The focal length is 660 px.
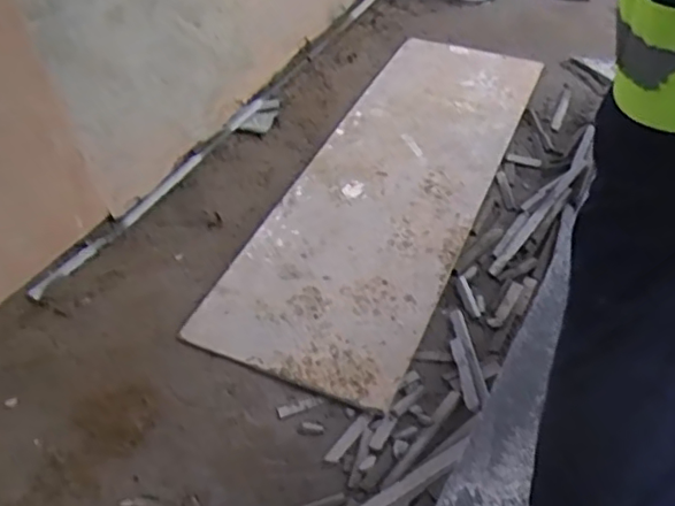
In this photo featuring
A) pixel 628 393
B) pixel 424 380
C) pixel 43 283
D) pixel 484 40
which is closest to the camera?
pixel 628 393

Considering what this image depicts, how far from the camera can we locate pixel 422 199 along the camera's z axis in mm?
1217

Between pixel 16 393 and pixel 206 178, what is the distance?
52.4 centimetres

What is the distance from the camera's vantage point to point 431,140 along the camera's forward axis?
133.9 cm

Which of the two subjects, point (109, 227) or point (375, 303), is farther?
point (109, 227)

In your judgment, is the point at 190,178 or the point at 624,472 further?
the point at 190,178

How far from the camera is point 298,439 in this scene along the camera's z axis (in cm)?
88.3

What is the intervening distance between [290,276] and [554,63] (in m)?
0.931

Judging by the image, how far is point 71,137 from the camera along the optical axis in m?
1.108

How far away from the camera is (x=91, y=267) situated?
1.099m

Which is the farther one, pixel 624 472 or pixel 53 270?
pixel 53 270

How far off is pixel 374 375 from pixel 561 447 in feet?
2.018

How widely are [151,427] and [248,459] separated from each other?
14.8 centimetres

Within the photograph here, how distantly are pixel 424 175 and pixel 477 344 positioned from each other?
0.391 meters

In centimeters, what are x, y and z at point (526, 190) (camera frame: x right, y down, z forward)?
(35.7, -11.9, 125.3)

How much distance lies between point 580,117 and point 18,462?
48.45 inches

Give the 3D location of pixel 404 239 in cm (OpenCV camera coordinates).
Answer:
(11.5, -2.3, 113.9)

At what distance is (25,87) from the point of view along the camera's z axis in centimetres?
100.8

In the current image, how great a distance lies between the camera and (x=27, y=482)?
2.790 ft

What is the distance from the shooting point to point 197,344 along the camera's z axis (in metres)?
0.988

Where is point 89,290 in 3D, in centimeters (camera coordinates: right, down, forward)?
(-40.1, 6.0, 106.7)

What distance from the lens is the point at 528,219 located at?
118.4cm

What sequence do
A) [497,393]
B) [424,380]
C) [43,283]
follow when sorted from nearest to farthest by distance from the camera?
1. [497,393]
2. [424,380]
3. [43,283]
